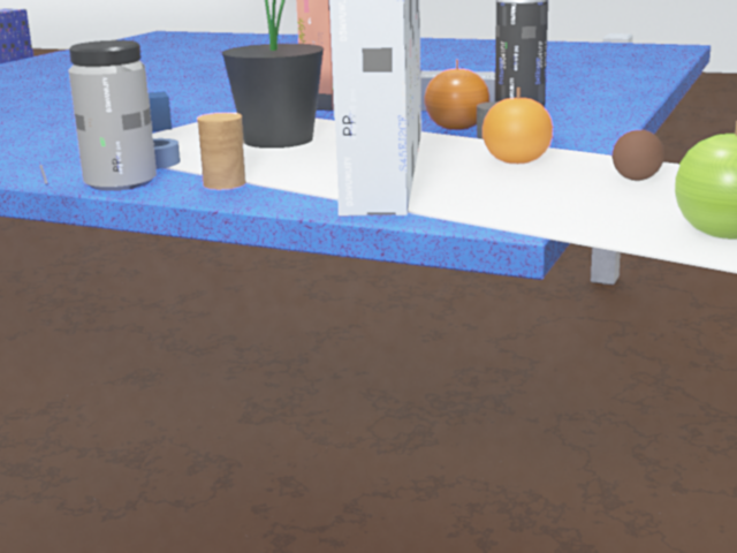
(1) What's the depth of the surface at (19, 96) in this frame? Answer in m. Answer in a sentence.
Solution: From the viewpoint of this photo, the surface at (19, 96) is 1.348m away.
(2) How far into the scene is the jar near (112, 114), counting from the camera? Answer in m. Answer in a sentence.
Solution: The jar near (112, 114) is at a depth of 0.858m.
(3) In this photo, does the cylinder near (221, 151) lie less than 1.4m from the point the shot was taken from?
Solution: yes
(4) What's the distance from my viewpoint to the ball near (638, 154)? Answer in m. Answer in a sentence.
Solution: The range from the camera to the ball near (638, 154) is 0.836m.
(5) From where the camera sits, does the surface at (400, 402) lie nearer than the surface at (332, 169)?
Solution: no
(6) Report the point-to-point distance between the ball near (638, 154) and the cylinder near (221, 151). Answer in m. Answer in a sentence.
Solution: Between the ball near (638, 154) and the cylinder near (221, 151), the distance is 0.345m.
